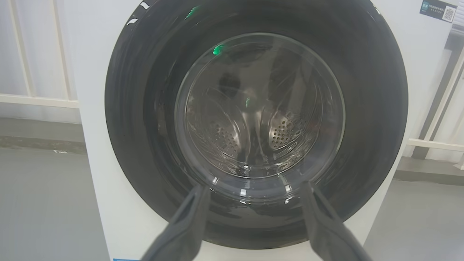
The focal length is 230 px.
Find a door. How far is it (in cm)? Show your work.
Position in the image: (363, 124)
Edge pixels: (106, 117), (406, 117)
Apparent size = 406 − 106 = 300 px
Actual size ≈ 46.3 cm
Distance from the camera = focal length × actual size / apparent size = 230 × 46.3 / 300 = 35.5 cm
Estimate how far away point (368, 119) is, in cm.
37.4
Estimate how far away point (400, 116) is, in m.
0.360
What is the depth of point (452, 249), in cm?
85.0
